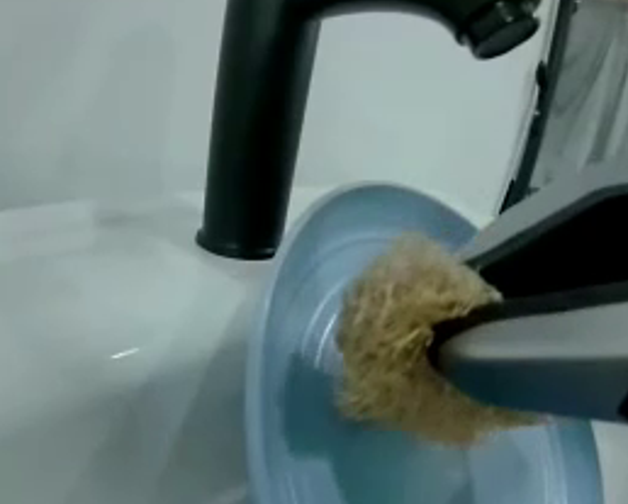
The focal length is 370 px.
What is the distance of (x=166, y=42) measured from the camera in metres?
0.210

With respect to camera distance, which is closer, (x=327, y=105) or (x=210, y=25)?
(x=210, y=25)

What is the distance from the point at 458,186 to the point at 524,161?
186 mm

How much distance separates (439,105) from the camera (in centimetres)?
42.5

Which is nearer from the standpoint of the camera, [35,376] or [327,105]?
[35,376]

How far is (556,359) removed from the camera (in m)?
0.073

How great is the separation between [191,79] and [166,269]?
0.144m

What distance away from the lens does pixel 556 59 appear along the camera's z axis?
1.750 feet

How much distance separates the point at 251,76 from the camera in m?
0.143

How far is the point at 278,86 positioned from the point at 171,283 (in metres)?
0.088

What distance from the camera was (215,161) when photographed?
159mm

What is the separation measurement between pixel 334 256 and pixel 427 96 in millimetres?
335

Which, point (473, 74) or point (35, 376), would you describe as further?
point (473, 74)

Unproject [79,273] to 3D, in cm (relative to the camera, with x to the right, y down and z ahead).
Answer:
(-8.8, 0.5, 12.5)

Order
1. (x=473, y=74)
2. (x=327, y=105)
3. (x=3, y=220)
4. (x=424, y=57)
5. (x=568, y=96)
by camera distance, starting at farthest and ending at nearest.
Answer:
(x=568, y=96) > (x=473, y=74) > (x=424, y=57) > (x=327, y=105) > (x=3, y=220)

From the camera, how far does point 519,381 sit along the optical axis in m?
0.080

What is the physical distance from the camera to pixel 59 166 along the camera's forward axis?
190mm

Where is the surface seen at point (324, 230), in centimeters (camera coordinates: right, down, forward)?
(0.4, -0.9, 14.4)

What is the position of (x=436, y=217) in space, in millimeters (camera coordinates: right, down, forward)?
(59, -18, 178)

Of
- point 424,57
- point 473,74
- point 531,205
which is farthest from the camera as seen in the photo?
point 473,74

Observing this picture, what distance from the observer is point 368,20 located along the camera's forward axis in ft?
1.053

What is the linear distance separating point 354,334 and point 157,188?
0.612 feet

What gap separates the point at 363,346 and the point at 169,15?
0.225 m
